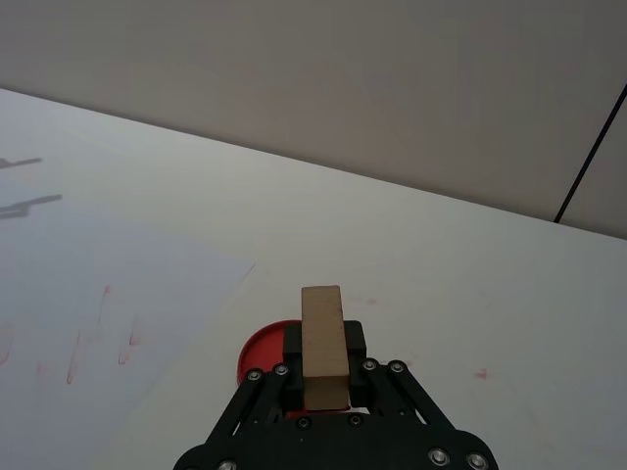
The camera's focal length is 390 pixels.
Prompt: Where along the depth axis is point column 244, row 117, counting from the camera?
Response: Roughly 45.9 centimeters from the viewpoint.

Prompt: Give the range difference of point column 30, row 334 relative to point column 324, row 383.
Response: Looks like 9.5 centimeters.

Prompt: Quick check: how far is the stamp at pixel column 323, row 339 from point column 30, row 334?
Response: Close to 20.2 centimeters.

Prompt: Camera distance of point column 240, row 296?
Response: 27.5 centimeters.

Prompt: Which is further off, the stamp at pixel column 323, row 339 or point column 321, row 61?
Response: Point column 321, row 61 is further away.

